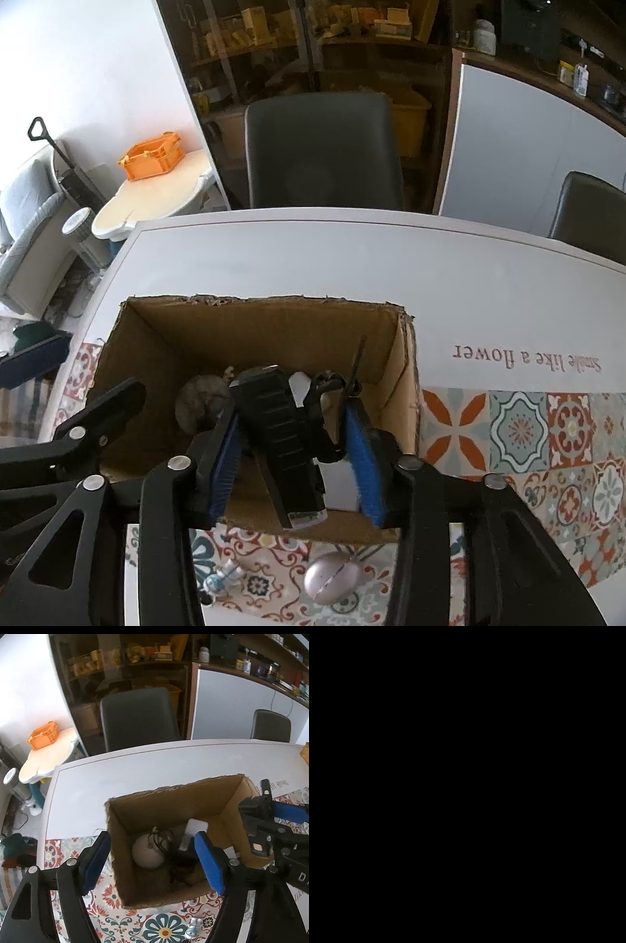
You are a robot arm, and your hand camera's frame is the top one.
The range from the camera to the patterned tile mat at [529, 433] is 26 cm.
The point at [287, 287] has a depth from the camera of 40 cm.
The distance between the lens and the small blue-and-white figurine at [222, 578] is 19 cm.
